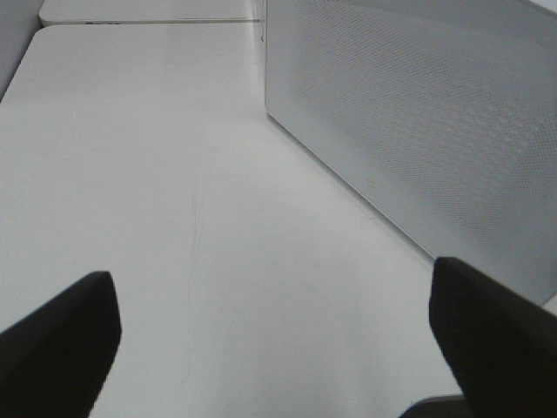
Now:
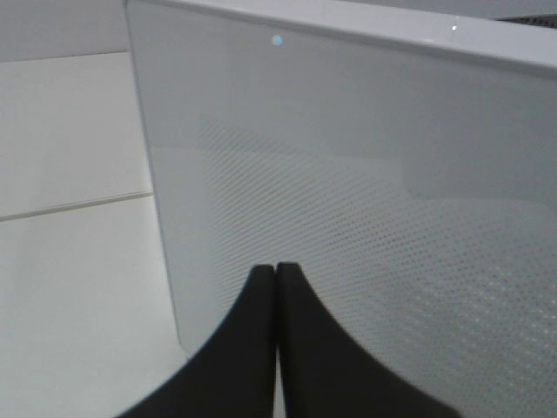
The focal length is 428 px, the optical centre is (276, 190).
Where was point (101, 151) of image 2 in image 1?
out of view
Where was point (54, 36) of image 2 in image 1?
out of view
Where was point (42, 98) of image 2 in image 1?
out of view
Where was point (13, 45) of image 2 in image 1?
out of view
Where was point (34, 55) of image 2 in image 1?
out of view
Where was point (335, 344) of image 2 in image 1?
on the gripper
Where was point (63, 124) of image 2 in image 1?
out of view
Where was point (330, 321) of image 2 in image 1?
on the gripper
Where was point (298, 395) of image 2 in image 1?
on the gripper
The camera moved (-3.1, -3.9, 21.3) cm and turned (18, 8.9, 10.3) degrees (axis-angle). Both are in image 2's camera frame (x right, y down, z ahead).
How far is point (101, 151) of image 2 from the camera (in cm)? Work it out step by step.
In image 1: out of view, so can't triangulate
Estimated depth: about 59.6 cm
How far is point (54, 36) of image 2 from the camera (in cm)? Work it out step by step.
In image 1: out of view, so can't triangulate
Estimated depth: about 76.0 cm
